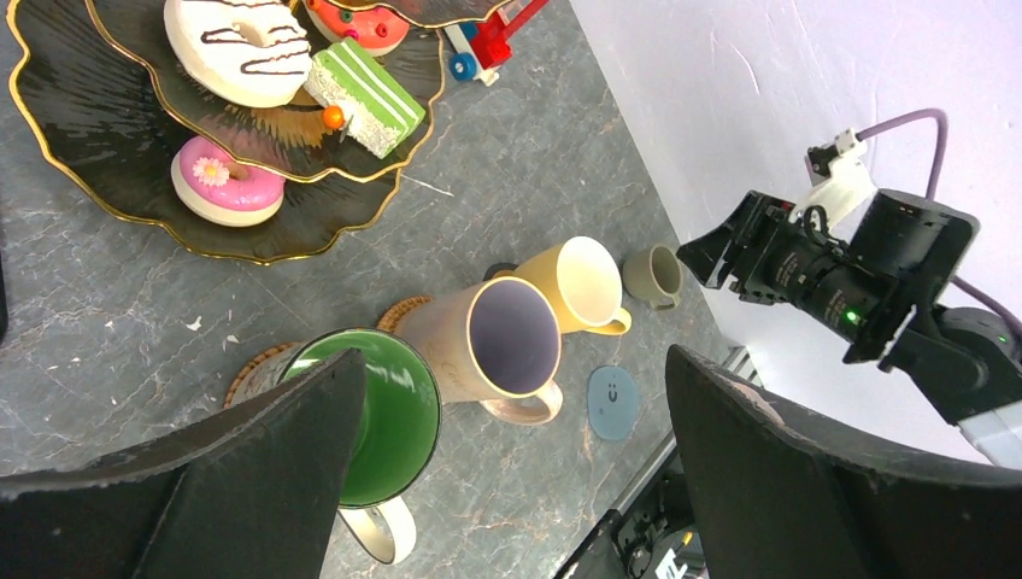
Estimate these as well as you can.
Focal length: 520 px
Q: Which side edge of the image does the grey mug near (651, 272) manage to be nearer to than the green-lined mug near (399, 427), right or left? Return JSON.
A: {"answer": "right"}
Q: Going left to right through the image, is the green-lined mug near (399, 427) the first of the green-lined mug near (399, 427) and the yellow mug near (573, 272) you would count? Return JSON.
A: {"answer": "yes"}
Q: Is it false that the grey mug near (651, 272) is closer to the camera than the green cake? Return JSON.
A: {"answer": "yes"}
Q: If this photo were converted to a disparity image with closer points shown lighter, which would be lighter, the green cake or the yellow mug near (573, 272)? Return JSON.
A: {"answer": "the green cake"}
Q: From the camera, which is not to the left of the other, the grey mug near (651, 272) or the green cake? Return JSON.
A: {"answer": "the grey mug"}
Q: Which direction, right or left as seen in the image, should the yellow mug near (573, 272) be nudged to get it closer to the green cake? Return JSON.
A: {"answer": "left"}
